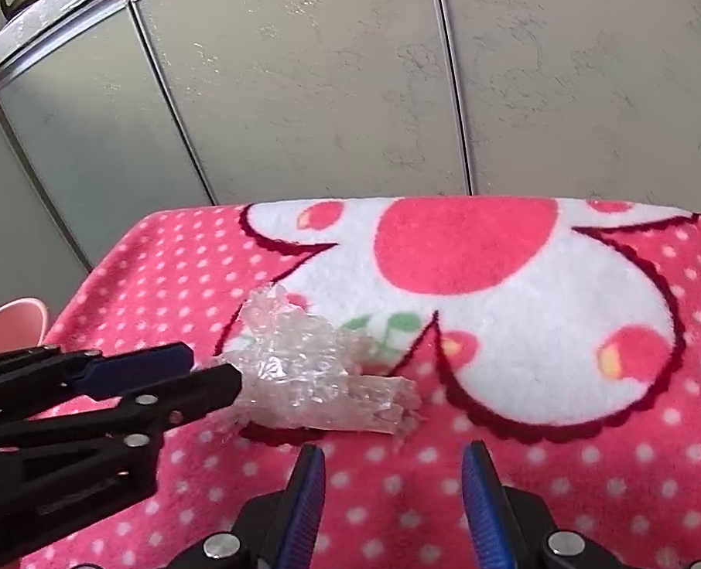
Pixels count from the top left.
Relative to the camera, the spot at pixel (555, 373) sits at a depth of 7.2 in.
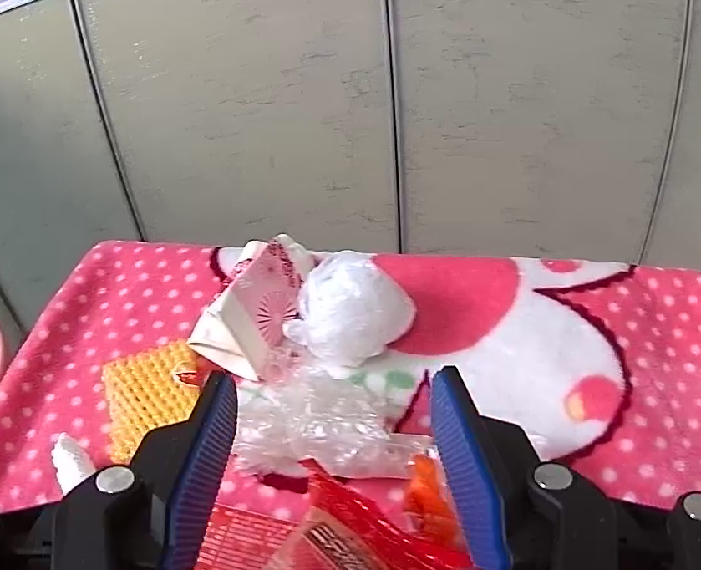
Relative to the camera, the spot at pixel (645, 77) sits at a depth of 21.2 in.
